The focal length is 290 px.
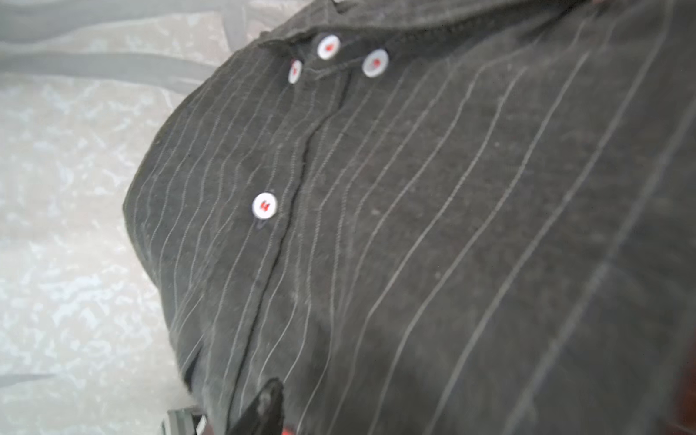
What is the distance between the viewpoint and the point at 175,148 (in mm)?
182

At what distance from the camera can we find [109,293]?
0.301 metres

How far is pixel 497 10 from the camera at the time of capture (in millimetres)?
93

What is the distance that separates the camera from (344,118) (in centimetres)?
12.6

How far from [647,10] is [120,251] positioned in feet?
1.234

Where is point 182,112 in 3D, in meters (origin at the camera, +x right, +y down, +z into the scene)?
(-0.104, -0.061, 0.190)

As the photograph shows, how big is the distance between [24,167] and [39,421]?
0.249 m

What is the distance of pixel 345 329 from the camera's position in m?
0.089

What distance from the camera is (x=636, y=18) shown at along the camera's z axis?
0.217 ft

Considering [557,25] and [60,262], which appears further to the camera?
[60,262]

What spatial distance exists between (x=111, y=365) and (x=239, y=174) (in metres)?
0.314

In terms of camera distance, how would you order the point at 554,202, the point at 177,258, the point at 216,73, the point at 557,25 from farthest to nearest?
the point at 216,73
the point at 177,258
the point at 557,25
the point at 554,202

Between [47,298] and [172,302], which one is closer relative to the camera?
[172,302]

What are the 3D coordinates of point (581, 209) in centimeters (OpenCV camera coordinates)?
(5.0, -0.2, 6.1)

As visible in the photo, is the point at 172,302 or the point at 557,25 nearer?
the point at 557,25

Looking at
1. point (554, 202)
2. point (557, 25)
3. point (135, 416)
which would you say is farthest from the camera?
point (135, 416)

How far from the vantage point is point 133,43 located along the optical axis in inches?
9.84

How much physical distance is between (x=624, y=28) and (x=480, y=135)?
0.036 metres

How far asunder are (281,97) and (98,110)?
0.644ft

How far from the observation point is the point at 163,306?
0.176m

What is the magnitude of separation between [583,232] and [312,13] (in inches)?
6.28

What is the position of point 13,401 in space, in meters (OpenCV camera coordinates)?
(-0.322, 0.166, 0.287)

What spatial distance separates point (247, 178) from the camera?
0.493 ft
